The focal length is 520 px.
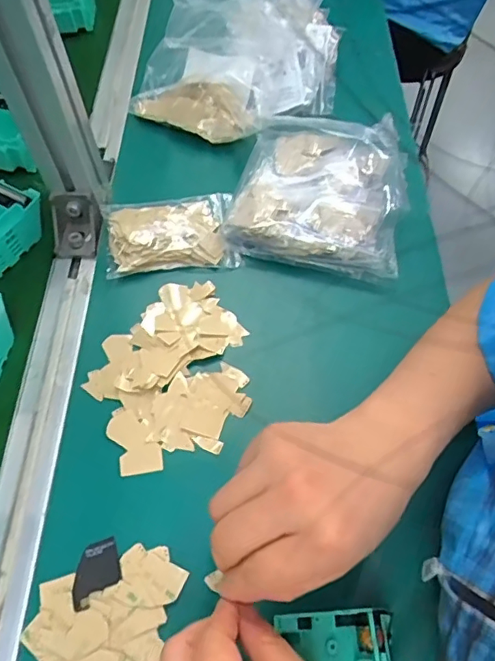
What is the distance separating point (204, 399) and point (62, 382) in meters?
0.110

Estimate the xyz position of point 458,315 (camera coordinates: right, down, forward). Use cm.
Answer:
(13.8, -1.0, 34.1)

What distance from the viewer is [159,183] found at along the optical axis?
540 millimetres

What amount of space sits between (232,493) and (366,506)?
6.4cm

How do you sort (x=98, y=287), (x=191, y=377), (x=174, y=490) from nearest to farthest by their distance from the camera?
(x=174, y=490) < (x=191, y=377) < (x=98, y=287)

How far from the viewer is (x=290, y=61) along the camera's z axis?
529 mm

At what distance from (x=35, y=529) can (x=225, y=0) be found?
47.4 cm

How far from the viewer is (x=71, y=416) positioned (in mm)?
384

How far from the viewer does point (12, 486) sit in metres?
0.360

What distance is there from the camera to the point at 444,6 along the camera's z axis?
81.9 cm

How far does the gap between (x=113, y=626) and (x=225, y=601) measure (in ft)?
0.345

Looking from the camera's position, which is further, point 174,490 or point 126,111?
point 126,111

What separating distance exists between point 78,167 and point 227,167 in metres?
0.159

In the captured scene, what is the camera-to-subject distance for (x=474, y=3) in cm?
86.8

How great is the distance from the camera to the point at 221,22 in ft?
1.742

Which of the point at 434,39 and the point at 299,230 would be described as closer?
the point at 299,230

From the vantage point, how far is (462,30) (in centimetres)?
88.7

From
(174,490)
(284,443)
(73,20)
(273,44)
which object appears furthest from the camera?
(73,20)

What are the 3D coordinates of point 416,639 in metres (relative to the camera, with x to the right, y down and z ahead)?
(0.099, 0.180, 0.303)

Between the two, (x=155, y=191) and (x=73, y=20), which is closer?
(x=155, y=191)

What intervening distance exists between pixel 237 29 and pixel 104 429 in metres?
0.414

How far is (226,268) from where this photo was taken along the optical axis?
448 mm

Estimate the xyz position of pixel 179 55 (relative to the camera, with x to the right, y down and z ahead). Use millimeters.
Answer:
(-69, -280, 529)
